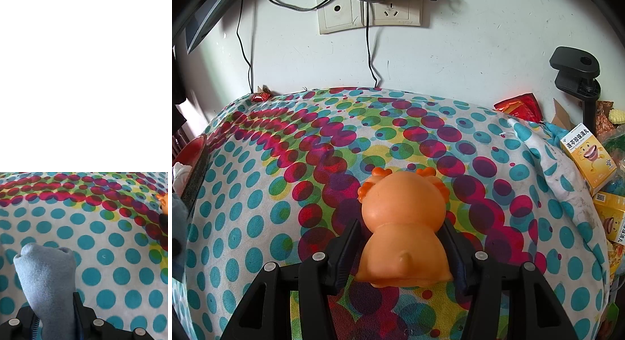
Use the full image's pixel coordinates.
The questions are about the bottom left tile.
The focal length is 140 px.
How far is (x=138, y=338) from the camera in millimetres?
62

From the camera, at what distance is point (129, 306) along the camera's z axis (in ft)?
0.524

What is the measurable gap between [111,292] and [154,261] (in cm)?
8.3

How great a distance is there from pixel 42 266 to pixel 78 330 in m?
0.046

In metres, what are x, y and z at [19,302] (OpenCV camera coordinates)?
(-0.077, 0.058, 0.152)

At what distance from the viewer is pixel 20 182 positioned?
26.4cm

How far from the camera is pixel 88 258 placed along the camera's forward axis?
0.186m

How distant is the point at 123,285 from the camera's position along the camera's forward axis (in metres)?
0.172

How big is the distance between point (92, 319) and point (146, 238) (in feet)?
0.563

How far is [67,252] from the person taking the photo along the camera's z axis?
0.106 metres

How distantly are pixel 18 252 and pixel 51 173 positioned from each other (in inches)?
8.59

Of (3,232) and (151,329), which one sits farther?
(3,232)

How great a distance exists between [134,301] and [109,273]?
0.164 feet

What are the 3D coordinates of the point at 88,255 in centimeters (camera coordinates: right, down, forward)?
(0.6, -0.1, 18.9)

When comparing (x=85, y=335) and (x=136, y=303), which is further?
(x=136, y=303)

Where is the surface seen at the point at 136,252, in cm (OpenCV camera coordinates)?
(7.8, -0.6, 19.5)

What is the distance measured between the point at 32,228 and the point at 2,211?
75 millimetres

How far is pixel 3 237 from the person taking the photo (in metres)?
0.178

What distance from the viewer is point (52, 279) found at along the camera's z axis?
0.082 metres

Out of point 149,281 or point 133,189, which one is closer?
point 149,281

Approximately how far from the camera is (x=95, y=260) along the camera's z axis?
7.31 inches

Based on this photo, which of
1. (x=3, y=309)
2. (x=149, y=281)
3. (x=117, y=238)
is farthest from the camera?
(x=117, y=238)

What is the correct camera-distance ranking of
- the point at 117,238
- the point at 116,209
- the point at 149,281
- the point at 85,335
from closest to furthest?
1. the point at 85,335
2. the point at 149,281
3. the point at 117,238
4. the point at 116,209
